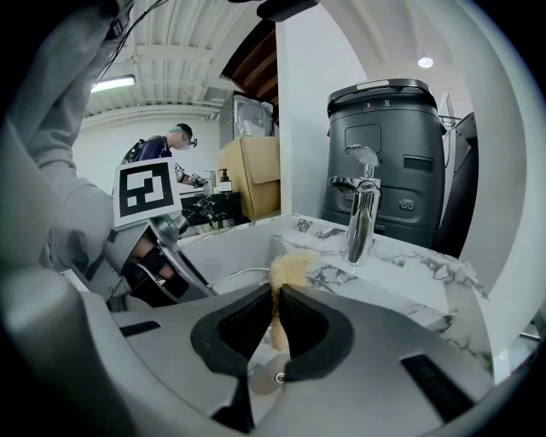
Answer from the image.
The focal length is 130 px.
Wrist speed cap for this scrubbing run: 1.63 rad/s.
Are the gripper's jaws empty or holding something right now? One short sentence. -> The jaws are holding a tan, bristly-looking item.
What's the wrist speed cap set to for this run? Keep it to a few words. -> 1.63 rad/s
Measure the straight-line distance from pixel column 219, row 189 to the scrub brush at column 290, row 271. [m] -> 0.726 m
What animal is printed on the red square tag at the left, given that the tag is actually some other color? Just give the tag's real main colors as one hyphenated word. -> Black-and-white
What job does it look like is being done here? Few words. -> Cleaning a sink with a brush
